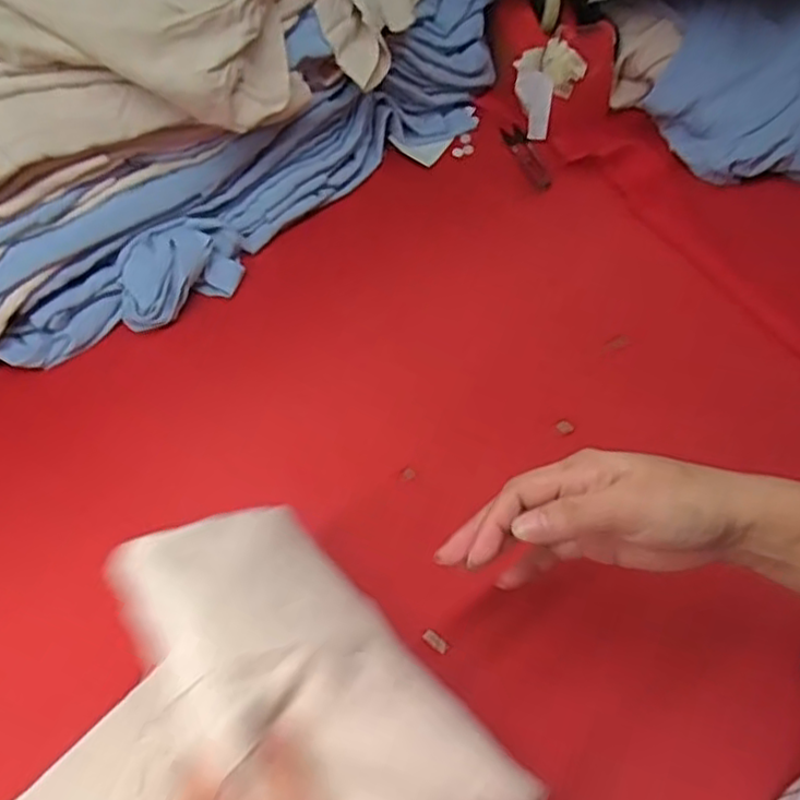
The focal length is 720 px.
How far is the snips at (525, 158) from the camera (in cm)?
70.8
